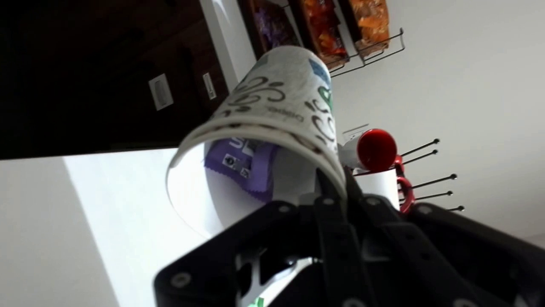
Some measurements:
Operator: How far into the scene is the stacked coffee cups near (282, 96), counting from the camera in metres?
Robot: Around 0.16 m
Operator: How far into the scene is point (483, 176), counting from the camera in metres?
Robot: Around 1.63 m
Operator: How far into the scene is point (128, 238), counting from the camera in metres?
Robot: Around 0.38 m
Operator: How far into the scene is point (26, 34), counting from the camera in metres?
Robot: Around 1.08 m
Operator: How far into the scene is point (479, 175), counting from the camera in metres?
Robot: Around 1.64 m
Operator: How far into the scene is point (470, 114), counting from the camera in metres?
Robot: Around 1.59 m
